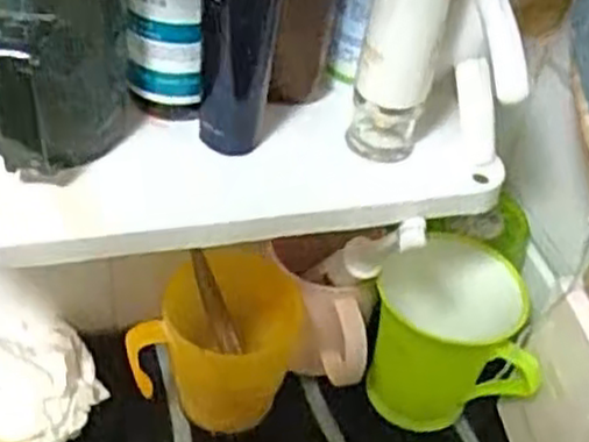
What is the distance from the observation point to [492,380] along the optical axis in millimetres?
584

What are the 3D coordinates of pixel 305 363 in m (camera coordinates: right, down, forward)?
(0.008, 0.103, 0.630)

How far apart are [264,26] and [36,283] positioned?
26.9cm

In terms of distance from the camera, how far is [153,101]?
1.527ft

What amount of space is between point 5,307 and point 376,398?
0.877 ft

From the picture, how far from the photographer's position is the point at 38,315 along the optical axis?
61.9cm

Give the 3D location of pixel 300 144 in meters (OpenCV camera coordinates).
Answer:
(0.003, -0.041, 0.483)

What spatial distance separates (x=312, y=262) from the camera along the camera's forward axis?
56.7 cm

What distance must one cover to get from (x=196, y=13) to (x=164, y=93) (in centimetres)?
5.0

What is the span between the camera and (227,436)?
0.598m

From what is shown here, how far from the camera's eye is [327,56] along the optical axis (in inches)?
20.17

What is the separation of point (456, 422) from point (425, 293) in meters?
0.096

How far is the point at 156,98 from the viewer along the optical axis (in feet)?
1.519

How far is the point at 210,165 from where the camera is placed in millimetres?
467

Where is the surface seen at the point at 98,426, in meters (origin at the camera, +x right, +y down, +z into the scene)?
(-0.131, 0.137, 0.577)

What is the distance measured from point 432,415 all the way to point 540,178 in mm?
193

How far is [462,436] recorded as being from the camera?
631 millimetres

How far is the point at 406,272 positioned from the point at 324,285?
6.4cm
